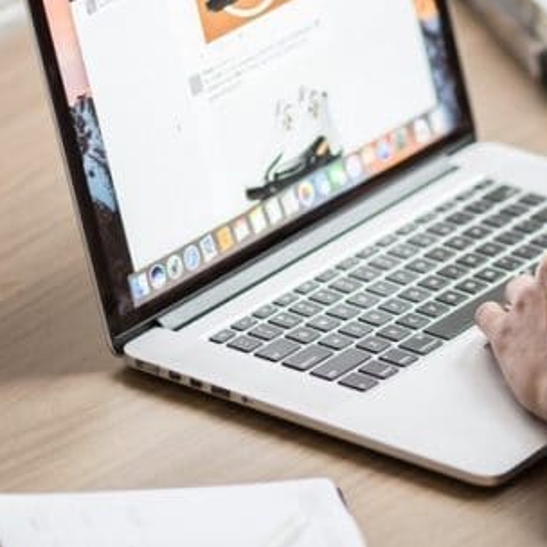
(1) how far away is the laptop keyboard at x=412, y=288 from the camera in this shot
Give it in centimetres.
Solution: 184.5 cm
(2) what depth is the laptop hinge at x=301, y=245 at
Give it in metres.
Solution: 1.887 m
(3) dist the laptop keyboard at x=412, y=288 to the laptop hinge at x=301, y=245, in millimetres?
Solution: 83 mm
